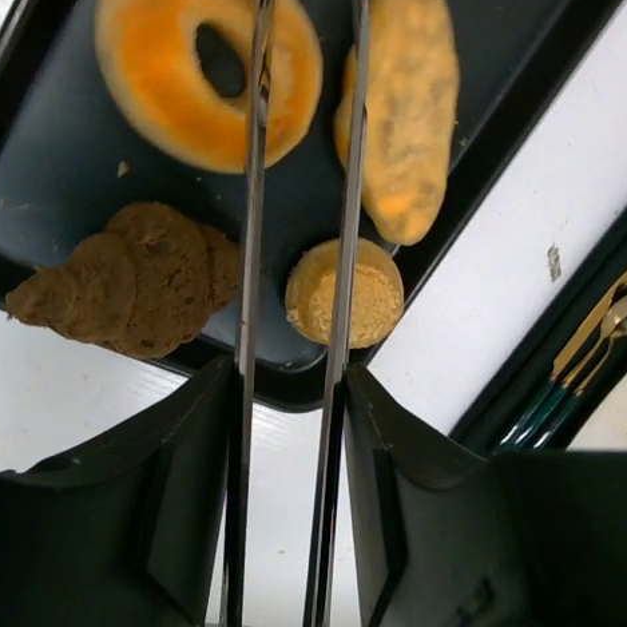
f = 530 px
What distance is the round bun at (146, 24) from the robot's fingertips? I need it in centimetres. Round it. 14cm
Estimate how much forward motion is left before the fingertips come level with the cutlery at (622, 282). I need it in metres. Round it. 0.20m
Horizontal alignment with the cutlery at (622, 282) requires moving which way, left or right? Right
